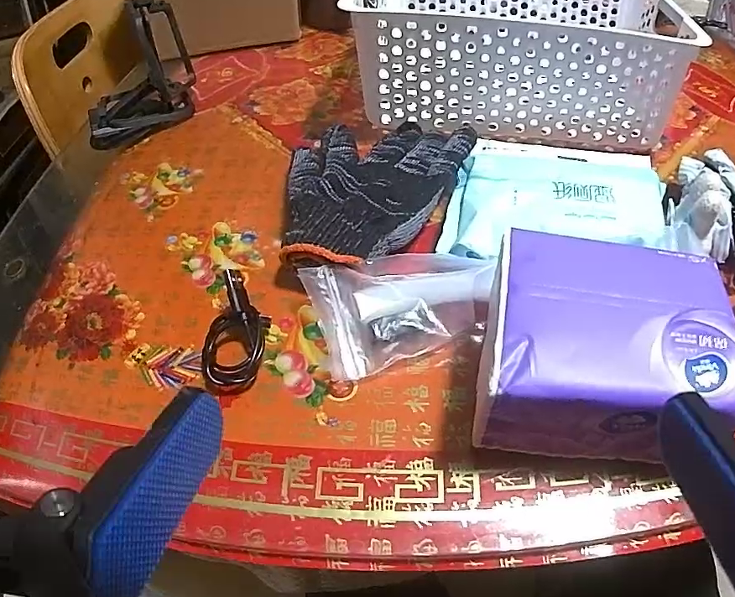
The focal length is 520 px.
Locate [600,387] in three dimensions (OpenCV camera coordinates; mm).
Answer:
(89, 37, 185)

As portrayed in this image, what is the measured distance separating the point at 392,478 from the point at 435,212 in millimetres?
193

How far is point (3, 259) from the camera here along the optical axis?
37.3cm

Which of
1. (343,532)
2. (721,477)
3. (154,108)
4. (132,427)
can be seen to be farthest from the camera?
(154,108)

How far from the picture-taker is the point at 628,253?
22.9cm

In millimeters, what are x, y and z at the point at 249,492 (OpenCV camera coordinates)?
(-62, 99, 246)

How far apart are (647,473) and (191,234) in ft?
1.117

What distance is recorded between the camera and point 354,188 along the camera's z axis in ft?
1.175

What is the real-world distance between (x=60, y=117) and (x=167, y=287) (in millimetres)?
372

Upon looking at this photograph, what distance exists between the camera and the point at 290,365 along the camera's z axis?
29.5 cm

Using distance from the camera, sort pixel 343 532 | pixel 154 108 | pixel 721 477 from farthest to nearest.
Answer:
pixel 154 108, pixel 343 532, pixel 721 477

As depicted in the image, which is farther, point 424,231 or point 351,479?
point 424,231

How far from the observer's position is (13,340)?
31.6 cm

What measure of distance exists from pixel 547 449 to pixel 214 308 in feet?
0.718

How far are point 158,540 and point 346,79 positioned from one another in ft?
1.695

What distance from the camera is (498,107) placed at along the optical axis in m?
0.383

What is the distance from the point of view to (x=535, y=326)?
20.3cm

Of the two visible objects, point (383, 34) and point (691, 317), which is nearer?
point (691, 317)

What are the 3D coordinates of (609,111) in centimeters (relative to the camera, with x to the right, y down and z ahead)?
(19.2, -14.9, 36.2)

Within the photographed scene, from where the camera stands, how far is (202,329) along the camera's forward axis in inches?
12.46

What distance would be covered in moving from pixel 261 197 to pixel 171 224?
75mm

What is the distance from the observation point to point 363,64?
383 mm

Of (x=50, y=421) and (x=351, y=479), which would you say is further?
(x=50, y=421)
